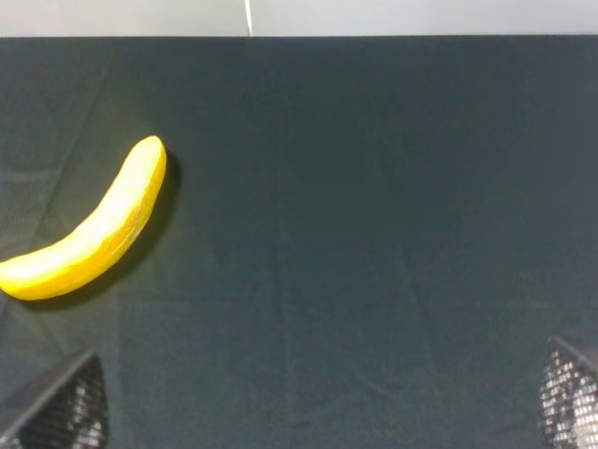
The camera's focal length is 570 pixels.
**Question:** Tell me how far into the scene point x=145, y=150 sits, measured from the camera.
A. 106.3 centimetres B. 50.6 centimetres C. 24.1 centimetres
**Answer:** B. 50.6 centimetres

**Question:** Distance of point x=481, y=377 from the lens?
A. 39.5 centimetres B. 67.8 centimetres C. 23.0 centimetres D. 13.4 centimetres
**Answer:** A. 39.5 centimetres

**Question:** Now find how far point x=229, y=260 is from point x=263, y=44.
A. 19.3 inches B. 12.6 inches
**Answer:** B. 12.6 inches

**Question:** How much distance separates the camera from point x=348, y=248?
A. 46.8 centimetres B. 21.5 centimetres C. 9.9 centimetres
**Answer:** A. 46.8 centimetres

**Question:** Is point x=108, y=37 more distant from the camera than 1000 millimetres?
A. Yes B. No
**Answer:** B. No

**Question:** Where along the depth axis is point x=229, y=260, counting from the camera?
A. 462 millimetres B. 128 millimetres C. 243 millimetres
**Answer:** A. 462 millimetres

